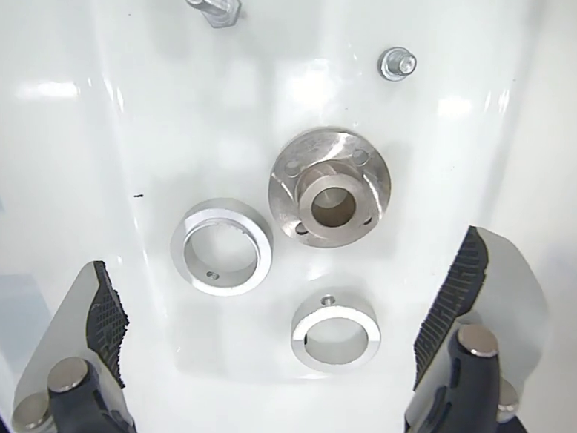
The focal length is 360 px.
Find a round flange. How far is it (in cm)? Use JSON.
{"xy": [328, 185], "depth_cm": 14.8}
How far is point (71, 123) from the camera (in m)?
0.158
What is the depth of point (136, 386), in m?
0.243
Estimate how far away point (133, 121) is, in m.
0.158
